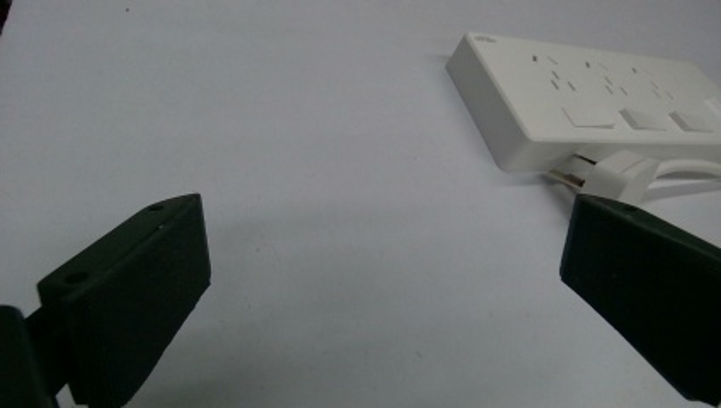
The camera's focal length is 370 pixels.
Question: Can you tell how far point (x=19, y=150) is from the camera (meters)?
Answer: 0.131

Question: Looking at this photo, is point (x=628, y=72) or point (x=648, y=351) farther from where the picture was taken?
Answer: point (x=628, y=72)

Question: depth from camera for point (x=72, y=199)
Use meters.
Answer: 0.126

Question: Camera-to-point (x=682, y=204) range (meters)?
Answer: 0.222

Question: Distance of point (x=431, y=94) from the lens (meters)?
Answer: 0.215

